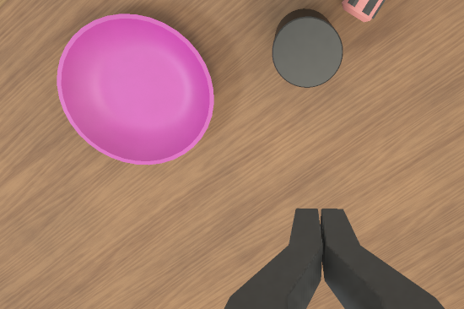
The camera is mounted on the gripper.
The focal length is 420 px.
Can you see if the bowl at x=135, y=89 is left of the fingertips? (yes/no)
Yes.
how far the point at x=160, y=25 from gripper fingers
Approximately 21.8 centimetres.
In the approach direction, what's the distance between the fingertips and the bowl?
Approximately 21.1 centimetres.
how far ahead along the gripper direction is the cylinder
Approximately 15.8 centimetres.
